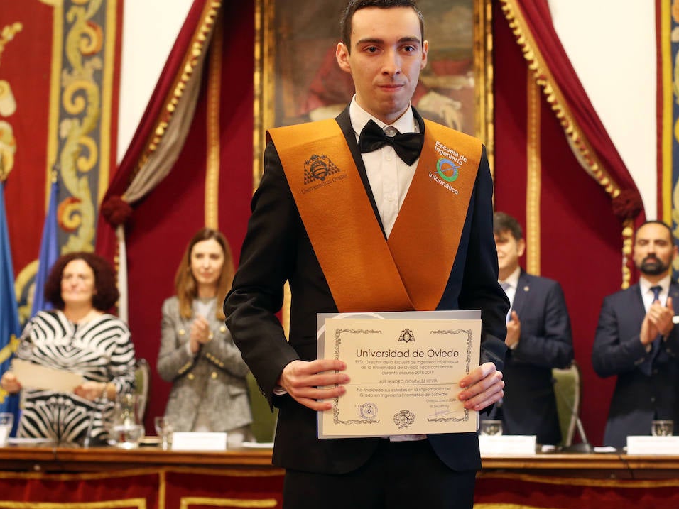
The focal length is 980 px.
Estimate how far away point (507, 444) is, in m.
3.54
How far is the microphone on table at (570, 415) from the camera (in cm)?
366.0
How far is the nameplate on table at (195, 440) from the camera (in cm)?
370.7
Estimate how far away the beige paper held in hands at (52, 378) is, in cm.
390.8
